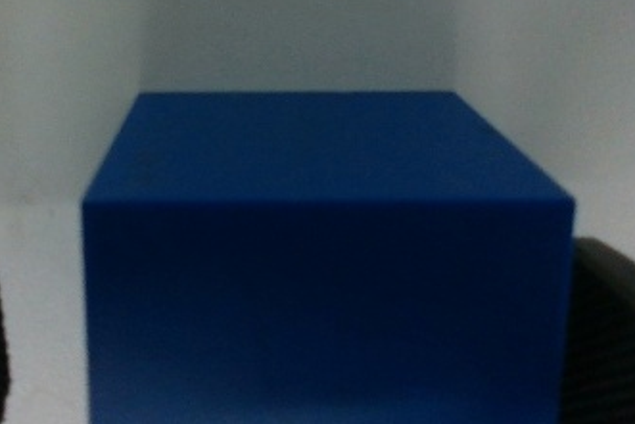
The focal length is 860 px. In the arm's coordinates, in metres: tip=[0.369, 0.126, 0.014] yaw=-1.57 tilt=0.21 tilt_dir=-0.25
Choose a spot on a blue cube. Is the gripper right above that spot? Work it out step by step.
Blue cube: pixel (327, 265)
Where the gripper would land: (282, 347)
Gap right in the image ≈ 0.003 m
Gap up in the image ≈ 0.017 m
Image right, in the arm's axes = (cos(yaw), sin(yaw)) = (cos(-1.57), sin(-1.57)) = (0.001, -1.000)
Image up, in the arm's axes = (-sin(yaw), cos(yaw)) = (1.000, 0.001)
Move = gap right × image right + gap up × image up = 0.003 × (0.001, -1.000) + 0.017 × (1.000, 0.001) = (0.017, -0.003) m
Target = tip + move = (0.369, 0.126) + (0.017, -0.003) = (0.386, 0.123) m
Length of the move = √(0.017² + (-0.003)²) = 0.017 m
Lined up (within 0.02 m)? 0.017 < 0.02, so yes
